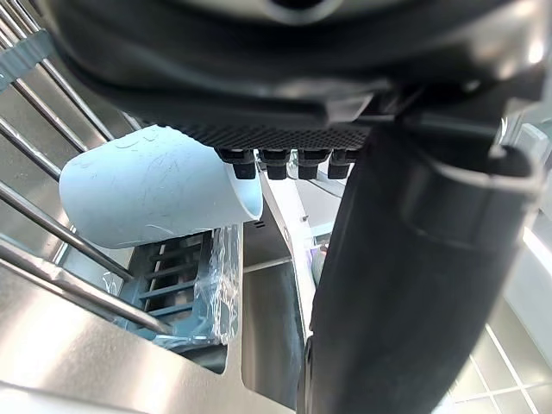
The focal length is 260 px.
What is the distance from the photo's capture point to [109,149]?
156 mm

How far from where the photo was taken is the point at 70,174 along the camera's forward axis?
15.6cm

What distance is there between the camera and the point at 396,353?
0.059m

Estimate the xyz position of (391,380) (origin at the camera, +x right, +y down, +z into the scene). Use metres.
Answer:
(0.025, 0.039, 0.063)

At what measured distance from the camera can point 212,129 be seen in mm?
61

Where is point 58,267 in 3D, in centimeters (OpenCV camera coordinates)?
(-11.3, 2.4, 12.5)

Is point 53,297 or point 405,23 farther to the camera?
point 53,297

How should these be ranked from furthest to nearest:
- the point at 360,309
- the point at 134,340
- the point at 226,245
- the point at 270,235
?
1. the point at 270,235
2. the point at 226,245
3. the point at 134,340
4. the point at 360,309

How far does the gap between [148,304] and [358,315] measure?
0.183m

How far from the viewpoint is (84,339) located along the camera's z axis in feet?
0.316

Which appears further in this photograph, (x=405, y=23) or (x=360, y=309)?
(x=360, y=309)

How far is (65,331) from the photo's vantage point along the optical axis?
0.298ft

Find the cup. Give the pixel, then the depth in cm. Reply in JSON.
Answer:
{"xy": [147, 198], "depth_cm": 14.9}

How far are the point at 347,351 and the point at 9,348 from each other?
9.7 cm

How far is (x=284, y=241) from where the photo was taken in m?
0.565

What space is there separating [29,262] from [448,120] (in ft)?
0.526

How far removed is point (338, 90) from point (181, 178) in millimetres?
118

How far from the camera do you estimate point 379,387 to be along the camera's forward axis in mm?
64
